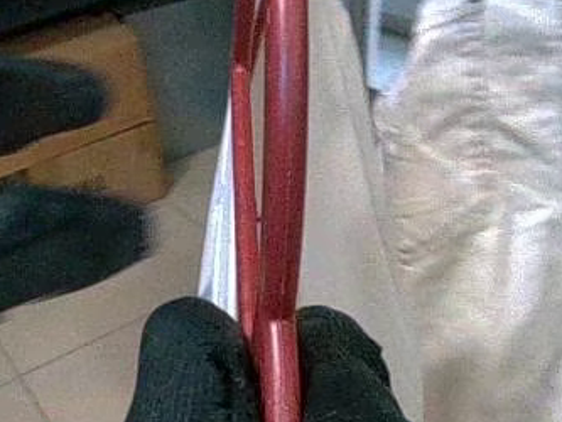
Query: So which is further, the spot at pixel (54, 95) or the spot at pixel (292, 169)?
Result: Farther: the spot at pixel (54, 95)
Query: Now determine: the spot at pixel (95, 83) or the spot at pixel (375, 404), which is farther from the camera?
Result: That would be the spot at pixel (95, 83).
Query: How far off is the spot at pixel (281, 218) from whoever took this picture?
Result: Estimated at 7.1 cm.
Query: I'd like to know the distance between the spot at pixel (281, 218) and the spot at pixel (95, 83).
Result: I'd say 12.7 cm.
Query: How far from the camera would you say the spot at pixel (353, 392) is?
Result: The camera is 7.1 cm from the spot at pixel (353, 392).
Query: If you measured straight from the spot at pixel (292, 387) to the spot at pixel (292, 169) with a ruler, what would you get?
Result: approx 2.3 cm
